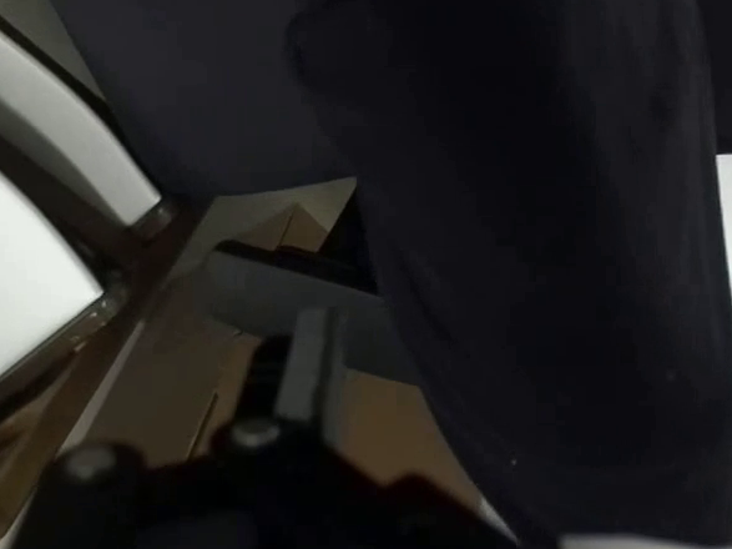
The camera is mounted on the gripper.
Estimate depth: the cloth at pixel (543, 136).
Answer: 17 cm
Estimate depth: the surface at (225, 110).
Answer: 83 cm
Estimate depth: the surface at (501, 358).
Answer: 20 cm
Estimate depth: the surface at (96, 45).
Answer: 85 cm
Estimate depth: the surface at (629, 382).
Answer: 19 cm
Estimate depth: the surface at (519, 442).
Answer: 21 cm
